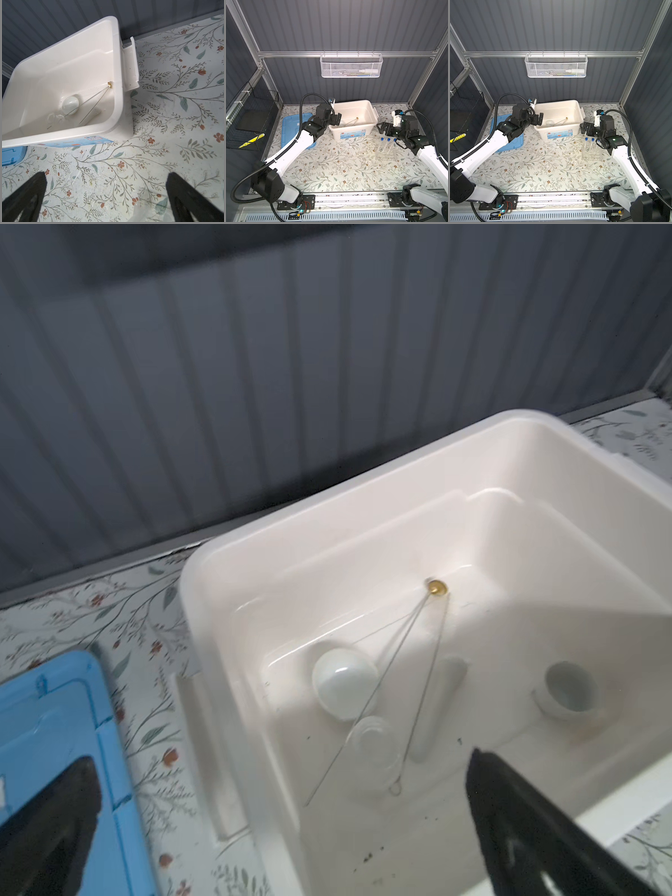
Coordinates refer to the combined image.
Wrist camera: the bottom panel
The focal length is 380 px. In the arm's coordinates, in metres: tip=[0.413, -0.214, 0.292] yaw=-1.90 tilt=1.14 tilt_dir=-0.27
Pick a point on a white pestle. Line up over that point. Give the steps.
White pestle: pixel (437, 713)
Where the gripper would land: (319, 851)
Offset right in the picture ≈ 0.118 m
Offset up in the picture ≈ 0.097 m
Picture right, in the arm's axes = (cos(yaw), sin(yaw)) = (cos(-1.90), sin(-1.90)) = (-0.323, -0.946)
Picture up, in the arm's axes = (-sin(yaw), cos(yaw)) = (0.946, -0.323)
Move = offset right · picture right + offset up · picture up = 0.118 · (-0.323, -0.946) + 0.097 · (0.946, -0.323) = (0.054, -0.143) m
Target = tip + move = (0.413, -0.214) + (0.054, -0.143) = (0.467, -0.357) m
Length of the move = √(0.054² + (-0.143)²) = 0.153 m
Lined up before moving (within 0.02 m)? 0.153 ≥ 0.02, so no
